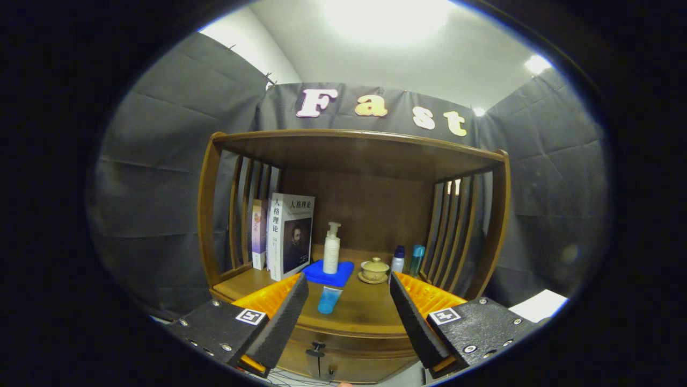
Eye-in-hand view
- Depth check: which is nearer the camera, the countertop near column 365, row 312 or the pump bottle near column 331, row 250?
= countertop
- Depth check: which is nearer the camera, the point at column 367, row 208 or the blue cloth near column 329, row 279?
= blue cloth near column 329, row 279
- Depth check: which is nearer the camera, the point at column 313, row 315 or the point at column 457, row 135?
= point at column 313, row 315
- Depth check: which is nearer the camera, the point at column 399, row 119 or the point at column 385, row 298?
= point at column 385, row 298
